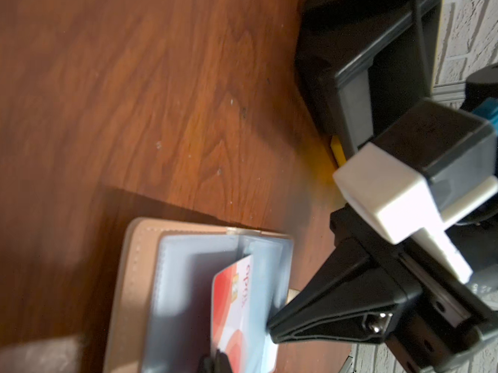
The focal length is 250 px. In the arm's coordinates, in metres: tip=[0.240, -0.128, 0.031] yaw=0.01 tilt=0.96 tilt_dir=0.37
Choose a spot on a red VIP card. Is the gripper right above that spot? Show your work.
Red VIP card: pixel (232, 281)
Going straight down, the gripper lands at: (185, 342)
Offset right in the picture: about 0.031 m
Offset up in the picture: about 0.015 m
Picture right, in the arm's axes = (cos(yaw), sin(yaw)) = (cos(0.01), sin(0.01)) = (1.000, 0.010)
Picture up, in the arm's axes = (-sin(yaw), cos(yaw)) = (-0.010, 1.000)
Move = offset right * picture right + offset up * picture up = 0.031 * (1.000, 0.010) + 0.015 * (-0.010, 1.000) = (0.031, 0.015) m
Target = tip + move = (0.240, -0.128) + (0.031, 0.015) = (0.271, -0.113) m
Distance to move = sqrt(0.031^2 + 0.015^2) = 0.034 m
Lined up (within 0.02 m)? 0.034 >= 0.02, so no
